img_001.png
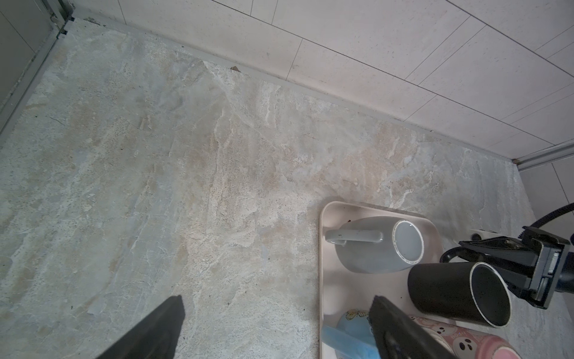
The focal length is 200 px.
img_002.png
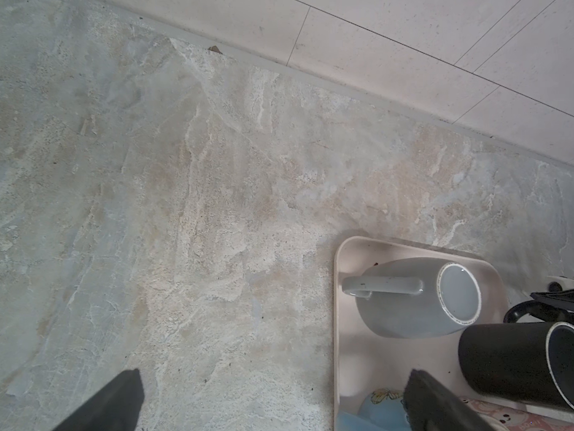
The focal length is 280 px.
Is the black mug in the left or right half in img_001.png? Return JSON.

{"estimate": "right"}

